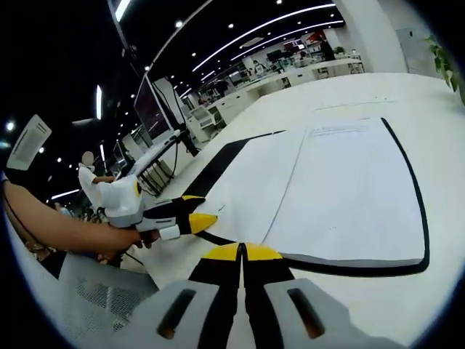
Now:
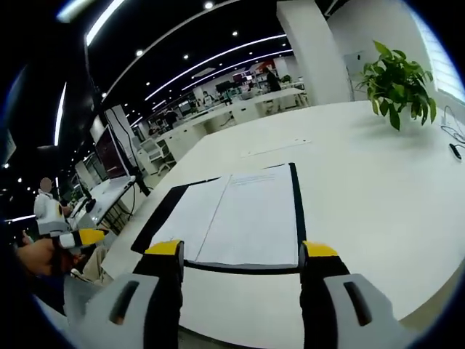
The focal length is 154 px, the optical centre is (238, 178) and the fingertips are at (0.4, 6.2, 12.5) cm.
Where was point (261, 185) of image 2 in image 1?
[353, 137]
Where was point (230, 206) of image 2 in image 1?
[315, 160]
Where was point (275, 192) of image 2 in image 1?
[376, 147]
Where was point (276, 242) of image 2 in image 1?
[398, 222]
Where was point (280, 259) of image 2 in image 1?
[405, 253]
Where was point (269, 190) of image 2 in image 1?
[365, 143]
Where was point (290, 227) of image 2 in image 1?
[410, 201]
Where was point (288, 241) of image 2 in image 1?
[412, 222]
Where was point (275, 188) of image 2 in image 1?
[371, 142]
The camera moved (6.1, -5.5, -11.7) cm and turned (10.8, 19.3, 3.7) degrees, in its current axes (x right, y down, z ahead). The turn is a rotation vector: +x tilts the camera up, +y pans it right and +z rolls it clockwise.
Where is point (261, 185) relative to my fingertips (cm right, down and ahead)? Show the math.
Same point in image 1: (353, 137)
Lens distortion: too large to triangulate
Estimated depth ≈ 38.6 cm
Right of the camera = (x − centre x) × depth / focal length = (261 − 238) × 38.6 / 154 = 5.8 cm
Down from the camera = (y − centre y) × depth / focal length = (185 − 178) × 38.6 / 154 = 1.8 cm
From the fingertips = (right, down, depth) − fingertips = (5.8, 1.8, 38.6) − (0.4, 6.2, 12.5) = (5.4, -4.4, 26.1) cm
Is that point where the fingertips would close? no
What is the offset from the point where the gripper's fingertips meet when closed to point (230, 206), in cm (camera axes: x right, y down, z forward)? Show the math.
Same point in image 1: (315, 160)
Lens distortion: too large to triangulate
Estimated depth ≈ 36.4 cm
Right of the camera = (x − centre x) × depth / focal length = (230 − 238) × 36.4 / 154 = -1.9 cm
Down from the camera = (y − centre y) × depth / focal length = (206 − 178) × 36.4 / 154 = 6.6 cm
From the fingertips = (right, down, depth) − fingertips = (-1.9, 6.6, 36.4) − (0.4, 6.2, 12.5) = (-2.3, 0.4, 23.9) cm
Is that point where the fingertips would close? no
